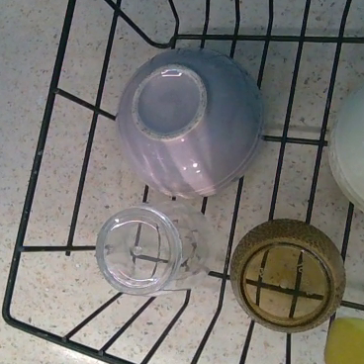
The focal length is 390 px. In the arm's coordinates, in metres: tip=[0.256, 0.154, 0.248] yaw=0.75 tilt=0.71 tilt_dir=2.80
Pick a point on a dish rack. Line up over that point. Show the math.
Dish rack: pixel (31, 191)
Going straight down, the gripper lands at: (238, 280)
Gap right in the picture ≈ -0.118 m
Gap up in the picture ≈ 0.064 m
Picture right, in the arm's axes = (cos(yaw), sin(yaw)) = (cos(0.75), sin(0.75)) = (0.732, 0.682)
Picture up, in the arm's axes = (-sin(yaw), cos(yaw)) = (-0.682, 0.732)
Move = gap right * picture right + gap up * picture up = -0.118 * (0.732, 0.682) + 0.064 * (-0.682, 0.732) = (-0.130, -0.034) m
Goal = tip + move = (0.256, 0.154) + (-0.130, -0.034) = (0.126, 0.120) m
Distance to move = sqrt((-0.130)^2 + (-0.034)^2) = 0.134 m
Already lined up (within 0.02 m)? 0.134 >= 0.02, so no
